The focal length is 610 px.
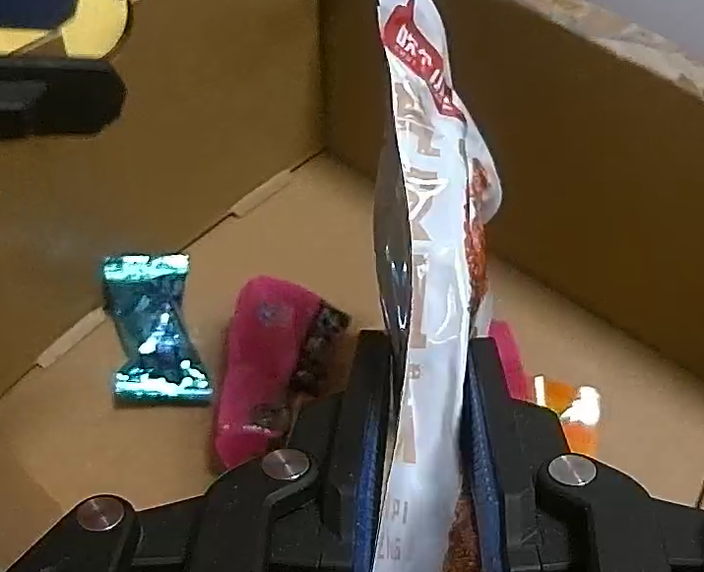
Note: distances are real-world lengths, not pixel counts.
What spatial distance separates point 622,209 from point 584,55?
6.6cm

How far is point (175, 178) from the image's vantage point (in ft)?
0.834

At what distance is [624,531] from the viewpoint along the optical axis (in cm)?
6.8

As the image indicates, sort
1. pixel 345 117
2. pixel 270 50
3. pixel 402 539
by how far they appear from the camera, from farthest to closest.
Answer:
pixel 345 117 → pixel 270 50 → pixel 402 539

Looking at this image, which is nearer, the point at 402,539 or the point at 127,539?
the point at 127,539

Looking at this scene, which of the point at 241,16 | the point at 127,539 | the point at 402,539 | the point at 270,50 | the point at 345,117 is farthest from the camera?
the point at 345,117

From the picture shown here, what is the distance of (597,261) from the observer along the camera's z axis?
254mm

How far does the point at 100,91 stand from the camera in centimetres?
12.3

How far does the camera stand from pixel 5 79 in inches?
4.12

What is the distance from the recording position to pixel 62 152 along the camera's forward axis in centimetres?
20.0

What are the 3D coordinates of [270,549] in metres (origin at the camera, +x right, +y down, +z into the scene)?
(-0.011, 0.034, 0.073)

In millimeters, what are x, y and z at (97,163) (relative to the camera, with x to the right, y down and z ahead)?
(-99, -44, 217)

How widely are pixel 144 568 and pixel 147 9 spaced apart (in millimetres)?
189

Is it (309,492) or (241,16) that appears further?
(241,16)

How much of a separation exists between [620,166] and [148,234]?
0.201m

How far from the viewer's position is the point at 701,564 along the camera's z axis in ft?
0.217

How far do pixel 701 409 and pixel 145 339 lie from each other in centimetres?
24.4

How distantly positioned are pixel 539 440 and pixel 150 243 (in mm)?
212

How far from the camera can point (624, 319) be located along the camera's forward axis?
10.37 inches

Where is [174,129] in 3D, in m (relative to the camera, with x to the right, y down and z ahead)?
(-0.075, -0.063, 0.239)

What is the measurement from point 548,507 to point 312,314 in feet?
0.542

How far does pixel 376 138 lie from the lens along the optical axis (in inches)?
11.69

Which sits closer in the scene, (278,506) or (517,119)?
(278,506)
